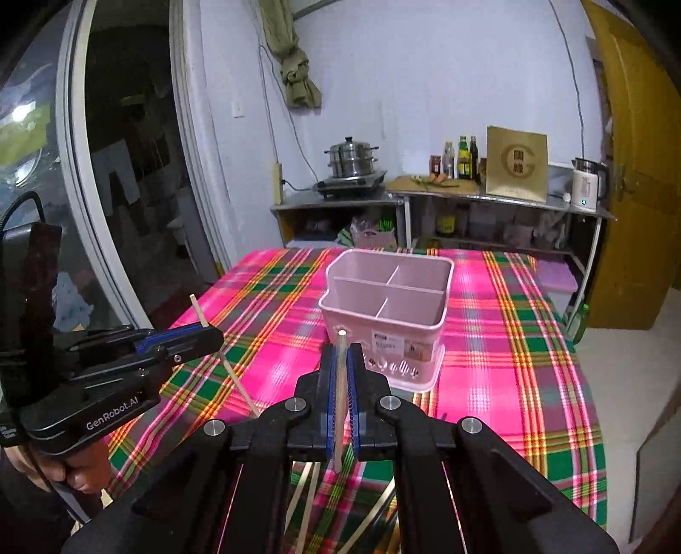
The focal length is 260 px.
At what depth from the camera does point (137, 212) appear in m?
2.064

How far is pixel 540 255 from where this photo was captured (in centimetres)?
117.2

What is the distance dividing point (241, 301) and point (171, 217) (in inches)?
104.62

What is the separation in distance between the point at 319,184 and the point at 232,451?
131.9cm

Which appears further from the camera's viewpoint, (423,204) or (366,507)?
(423,204)

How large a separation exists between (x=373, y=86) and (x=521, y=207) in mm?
1110

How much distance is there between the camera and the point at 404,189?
1100mm

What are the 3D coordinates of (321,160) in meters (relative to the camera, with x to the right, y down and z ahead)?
(-0.116, -0.848, 1.620)

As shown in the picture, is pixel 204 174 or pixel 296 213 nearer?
pixel 204 174

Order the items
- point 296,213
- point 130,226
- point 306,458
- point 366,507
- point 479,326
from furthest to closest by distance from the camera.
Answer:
point 130,226
point 296,213
point 479,326
point 366,507
point 306,458

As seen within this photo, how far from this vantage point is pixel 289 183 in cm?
146.9

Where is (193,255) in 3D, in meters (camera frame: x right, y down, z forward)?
(-1.219, -0.257, 1.943)

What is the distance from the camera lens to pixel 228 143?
1.047 meters

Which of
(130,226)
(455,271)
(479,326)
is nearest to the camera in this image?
(479,326)

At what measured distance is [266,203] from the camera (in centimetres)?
134.9

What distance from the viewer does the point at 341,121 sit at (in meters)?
1.423

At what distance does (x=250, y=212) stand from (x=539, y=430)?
4.525 feet

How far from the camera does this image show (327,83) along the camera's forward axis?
4.255ft

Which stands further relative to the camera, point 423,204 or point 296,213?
point 296,213

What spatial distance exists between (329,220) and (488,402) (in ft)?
4.387

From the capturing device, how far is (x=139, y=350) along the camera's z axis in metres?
0.128

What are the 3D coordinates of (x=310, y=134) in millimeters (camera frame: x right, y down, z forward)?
(-193, -1020, 1542)

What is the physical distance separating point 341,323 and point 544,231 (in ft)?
4.779
